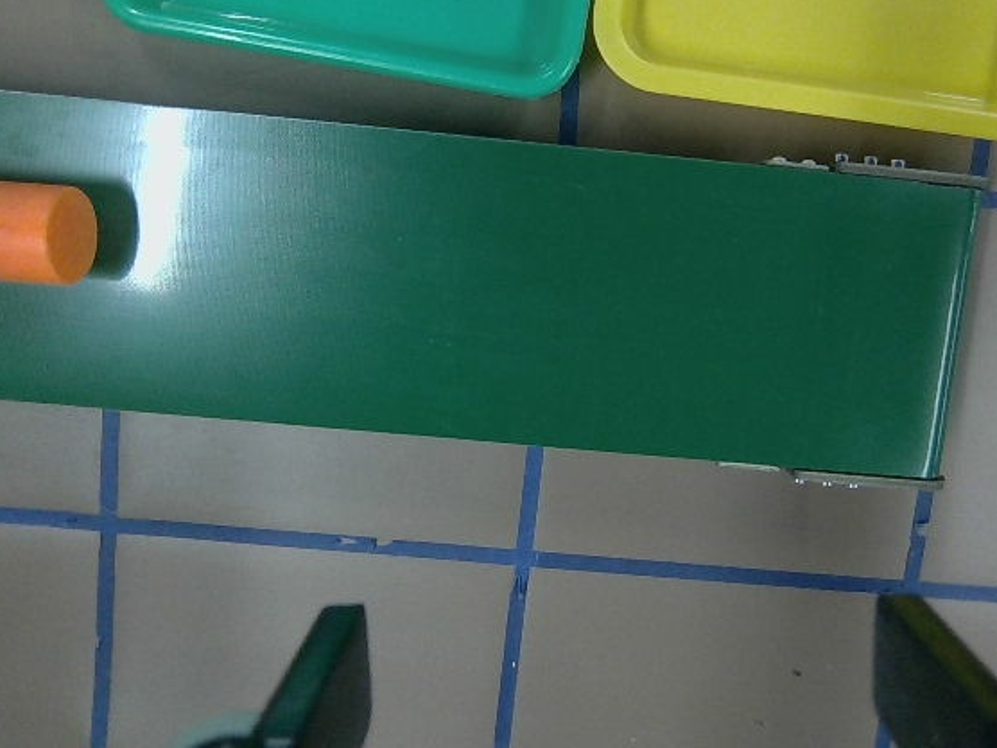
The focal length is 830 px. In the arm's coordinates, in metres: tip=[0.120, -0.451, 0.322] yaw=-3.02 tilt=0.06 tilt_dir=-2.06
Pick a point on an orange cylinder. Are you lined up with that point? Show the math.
Orange cylinder: at (34, 228)
Where the gripper would land: (563, 399)
Offset right in the image ≈ -0.237 m
Offset up in the image ≈ 0.088 m
Image right, in the arm's axes = (cos(yaw), sin(yaw)) = (cos(-3.02), sin(-3.02)) = (-0.993, -0.121)
Image up, in the arm's axes = (-sin(yaw), cos(yaw)) = (0.121, -0.993)
Move = offset right × image right + offset up × image up = -0.237 × (-0.993, -0.121) + 0.088 × (0.121, -0.993) = (0.246, -0.059) m
Goal = tip + move = (0.120, -0.451) + (0.246, -0.059) = (0.366, -0.510) m
Distance to move = √(0.246² + (-0.059)²) = 0.253 m
Lined up (within 0.02 m)? 0.253 ≥ 0.02, so no
